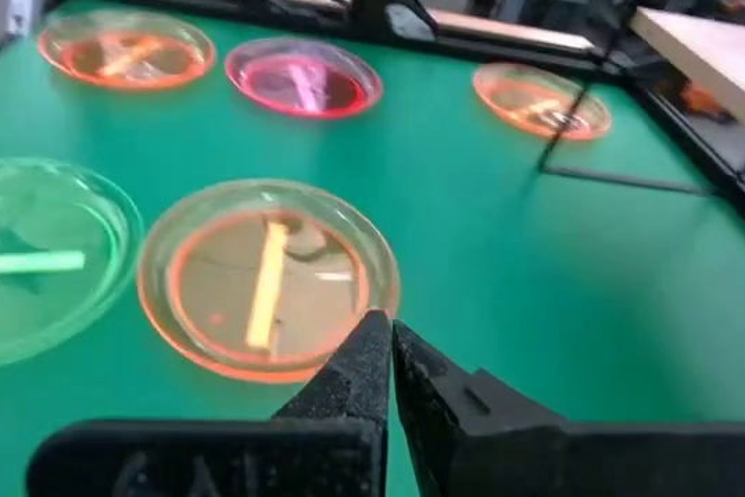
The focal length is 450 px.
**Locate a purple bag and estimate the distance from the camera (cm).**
No purple bag in view, so I can't say.

**Would lining up on the central yellowish plate at (264, 275) mean heading right? Write 1 for yes and 0 for no.**
0

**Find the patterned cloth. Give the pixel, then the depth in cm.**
I can't answer that: there isn't a patterned cloth in the photo.

